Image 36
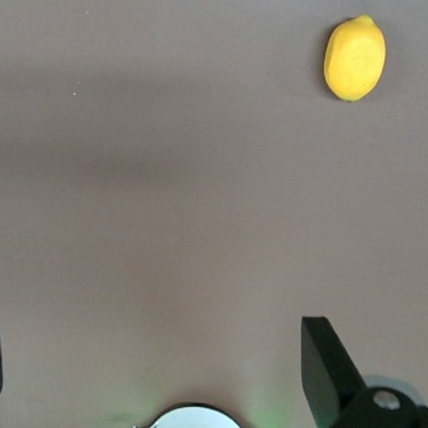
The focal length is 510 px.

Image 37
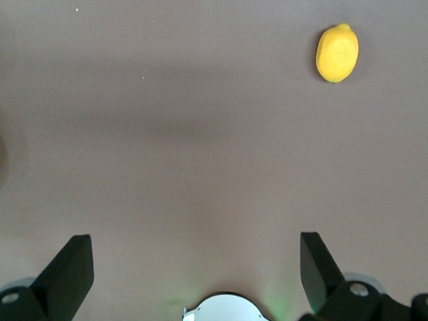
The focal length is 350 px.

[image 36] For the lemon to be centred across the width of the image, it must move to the left.
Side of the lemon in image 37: right.
